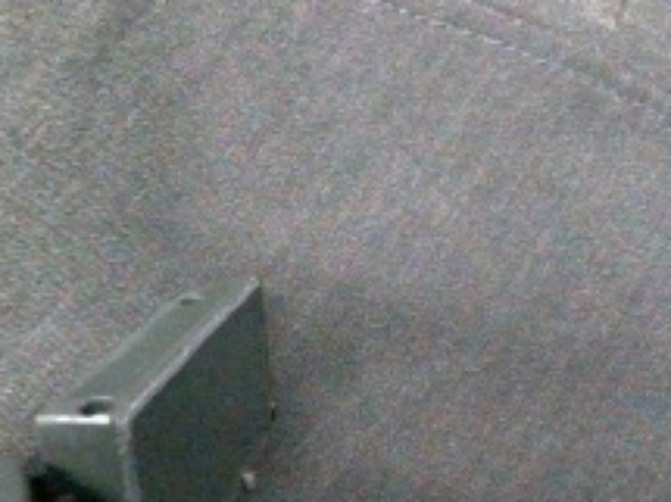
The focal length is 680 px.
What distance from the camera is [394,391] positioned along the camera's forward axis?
0.111 metres

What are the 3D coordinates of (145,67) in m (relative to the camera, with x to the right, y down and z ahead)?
(-0.032, -0.032, 0.128)

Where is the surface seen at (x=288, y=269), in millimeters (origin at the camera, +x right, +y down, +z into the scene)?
(-7, 3, 118)

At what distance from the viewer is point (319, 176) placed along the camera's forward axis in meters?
0.122

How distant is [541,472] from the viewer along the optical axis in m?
0.087

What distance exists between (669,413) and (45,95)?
0.111 m

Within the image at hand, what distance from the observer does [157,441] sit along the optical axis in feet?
0.232

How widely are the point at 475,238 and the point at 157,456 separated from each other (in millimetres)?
64

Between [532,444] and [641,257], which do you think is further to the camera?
[641,257]

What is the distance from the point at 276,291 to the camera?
11.4 cm

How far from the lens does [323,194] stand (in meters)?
0.121

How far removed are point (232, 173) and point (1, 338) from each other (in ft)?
0.143

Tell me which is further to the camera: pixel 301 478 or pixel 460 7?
pixel 460 7

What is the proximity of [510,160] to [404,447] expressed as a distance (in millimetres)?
53

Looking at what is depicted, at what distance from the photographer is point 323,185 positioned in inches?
4.78

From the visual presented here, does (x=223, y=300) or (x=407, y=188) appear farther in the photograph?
(x=407, y=188)

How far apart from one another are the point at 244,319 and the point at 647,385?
0.055 meters

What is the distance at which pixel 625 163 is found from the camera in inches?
4.55

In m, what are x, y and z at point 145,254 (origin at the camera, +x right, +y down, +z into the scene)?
(-0.029, 0.001, 0.112)

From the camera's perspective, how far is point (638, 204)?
0.112 m

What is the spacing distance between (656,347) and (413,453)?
4.1 centimetres
